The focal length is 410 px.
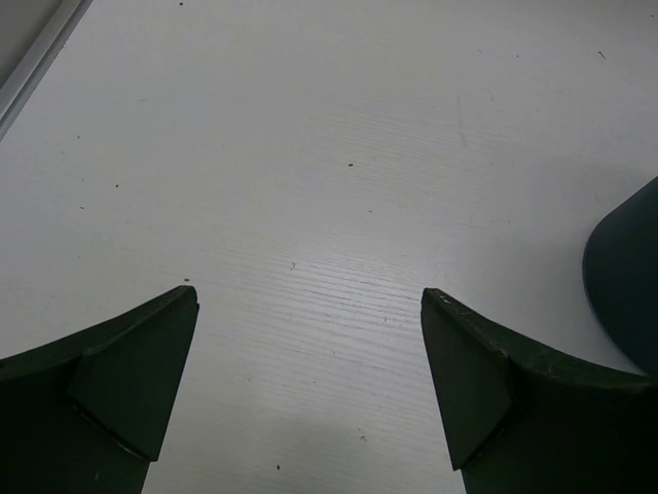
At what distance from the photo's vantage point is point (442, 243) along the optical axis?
0.308m

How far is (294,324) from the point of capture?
0.278 meters

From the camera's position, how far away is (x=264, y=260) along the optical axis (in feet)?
0.968

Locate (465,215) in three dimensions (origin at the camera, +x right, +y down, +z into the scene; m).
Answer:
(0.114, -0.028, 0.319)

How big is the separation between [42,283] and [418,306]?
266 mm

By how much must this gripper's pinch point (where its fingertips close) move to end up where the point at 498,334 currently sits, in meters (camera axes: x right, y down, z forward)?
(0.048, 0.003, -0.053)

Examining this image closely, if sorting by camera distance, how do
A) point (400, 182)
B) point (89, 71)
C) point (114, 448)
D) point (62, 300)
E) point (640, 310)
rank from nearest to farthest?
point (114, 448) → point (640, 310) → point (62, 300) → point (400, 182) → point (89, 71)

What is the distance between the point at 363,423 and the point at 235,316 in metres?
0.110

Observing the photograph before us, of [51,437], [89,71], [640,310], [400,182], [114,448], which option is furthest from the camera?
[89,71]

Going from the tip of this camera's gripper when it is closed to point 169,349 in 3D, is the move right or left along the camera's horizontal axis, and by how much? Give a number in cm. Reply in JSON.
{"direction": "left", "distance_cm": 4.2}

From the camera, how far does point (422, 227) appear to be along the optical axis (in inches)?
12.29

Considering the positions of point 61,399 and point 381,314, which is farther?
point 381,314

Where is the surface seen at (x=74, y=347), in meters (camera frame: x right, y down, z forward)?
(-0.054, 0.021, 0.087)

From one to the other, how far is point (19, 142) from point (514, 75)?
1.449 feet

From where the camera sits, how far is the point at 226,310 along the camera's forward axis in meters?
0.280

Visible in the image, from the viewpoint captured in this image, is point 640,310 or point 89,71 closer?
point 640,310

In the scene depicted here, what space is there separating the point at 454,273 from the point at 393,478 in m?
0.145

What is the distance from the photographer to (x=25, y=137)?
32.7cm

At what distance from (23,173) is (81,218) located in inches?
2.63

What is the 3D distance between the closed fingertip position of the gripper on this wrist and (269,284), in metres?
0.143

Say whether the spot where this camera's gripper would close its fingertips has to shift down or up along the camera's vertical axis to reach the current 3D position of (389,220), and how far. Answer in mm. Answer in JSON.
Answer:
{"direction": "up", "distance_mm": 40}

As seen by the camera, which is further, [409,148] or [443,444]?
[409,148]

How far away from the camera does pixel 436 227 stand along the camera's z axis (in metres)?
0.313

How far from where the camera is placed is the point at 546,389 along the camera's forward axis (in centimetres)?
6.6

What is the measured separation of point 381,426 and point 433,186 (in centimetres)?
18.6

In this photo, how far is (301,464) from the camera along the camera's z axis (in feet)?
0.804

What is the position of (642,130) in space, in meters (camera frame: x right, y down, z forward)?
(0.292, -0.110, 0.363)
